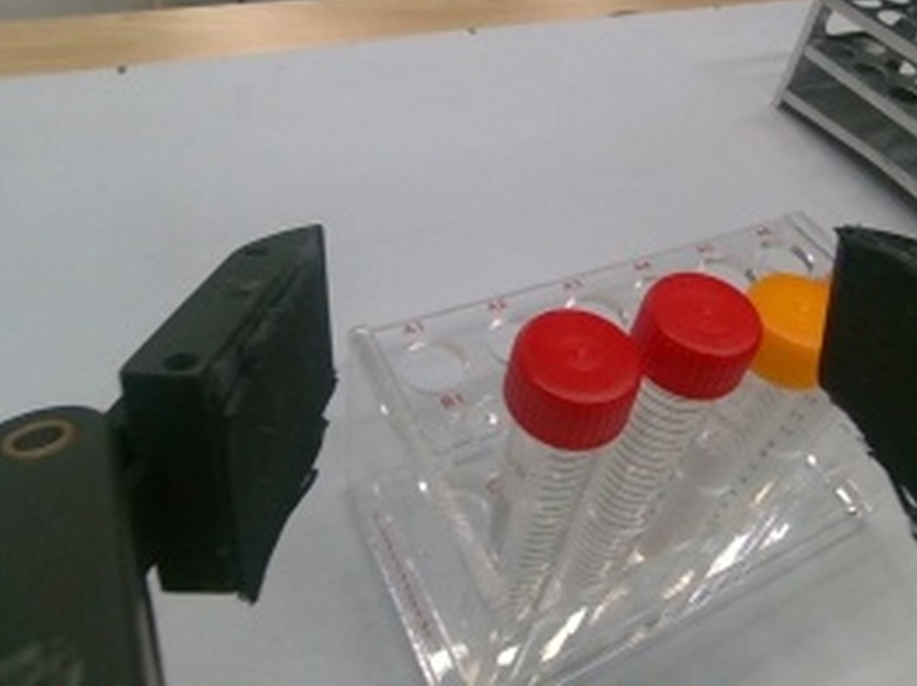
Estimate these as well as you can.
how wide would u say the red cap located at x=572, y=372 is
approximately 2.0 cm

